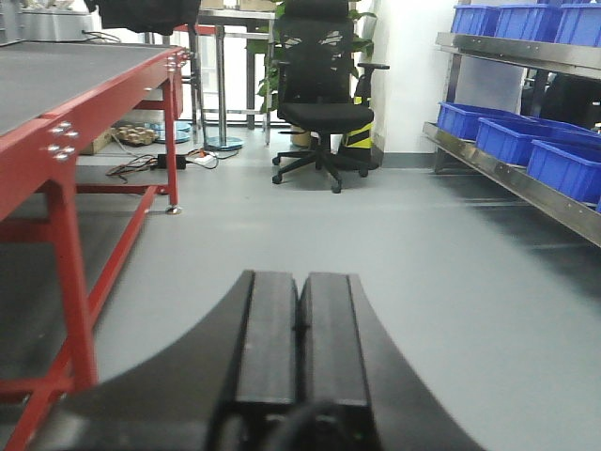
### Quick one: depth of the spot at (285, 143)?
3.78 m.

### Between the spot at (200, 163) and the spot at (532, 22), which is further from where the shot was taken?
The spot at (200, 163).

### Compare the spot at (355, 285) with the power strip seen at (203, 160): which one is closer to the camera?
The spot at (355, 285).

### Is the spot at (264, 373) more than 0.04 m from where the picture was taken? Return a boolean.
True

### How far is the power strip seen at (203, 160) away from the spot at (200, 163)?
0.04 m.

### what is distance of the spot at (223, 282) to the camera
1.81 m.

